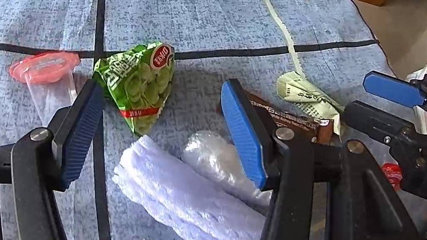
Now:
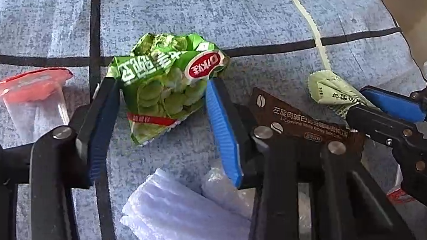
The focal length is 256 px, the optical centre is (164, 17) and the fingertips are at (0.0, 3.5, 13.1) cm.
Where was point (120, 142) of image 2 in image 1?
[116, 118]
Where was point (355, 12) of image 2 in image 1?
[330, 24]
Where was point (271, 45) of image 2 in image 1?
[247, 50]
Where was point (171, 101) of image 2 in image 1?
[150, 92]
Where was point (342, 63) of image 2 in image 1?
[314, 68]
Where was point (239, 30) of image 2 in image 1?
[219, 35]
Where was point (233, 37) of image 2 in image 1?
[214, 42]
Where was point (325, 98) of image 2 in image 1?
[291, 96]
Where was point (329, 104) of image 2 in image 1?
[295, 101]
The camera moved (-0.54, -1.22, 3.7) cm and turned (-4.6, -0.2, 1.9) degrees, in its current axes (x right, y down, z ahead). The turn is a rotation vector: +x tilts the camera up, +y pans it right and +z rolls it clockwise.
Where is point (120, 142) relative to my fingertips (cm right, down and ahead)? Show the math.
In image 1: (116, 118)
Lens distortion: large, but it has little effect on this depth
With the camera's turn undone = (116, 118) rotated by (4.6, 0.2, -1.9) degrees = (121, 96)
Shift in y = 96 − 142 = -46 px
Pixels from centre = 96 − 17 = 79 px
Depth = (focal length × move down − pixels from centre × move ahead) / shift = (256 × (-1.22) − 79 × 3.7) / (-46) = (-312.32 − 292.3) / (-46) = -604.62 / (-46) = 13.1 cm
Right of the camera ≈ -2.5 cm
Down from the camera ≈ 7.0 cm
Offset = (right, down, depth) − fingertips = (-2.5, 7.0, 13.1) − (0.0, 3.5, 13.1) = (-2.5, 3.5, 0.0) cm
Between the fingers? no
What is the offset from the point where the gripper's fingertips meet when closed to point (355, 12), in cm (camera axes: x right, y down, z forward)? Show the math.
In image 1: (330, 24)
Lens distortion: too large to triangulate
Estimated depth ≈ 20.7 cm
Right of the camera ≈ 19.5 cm
Down from the camera ≈ -0.5 cm
Offset = (right, down, depth) − fingertips = (19.5, -0.5, 20.7) − (0.0, 3.5, 13.1) = (19.5, -4.0, 7.6) cm
Between the fingers? no
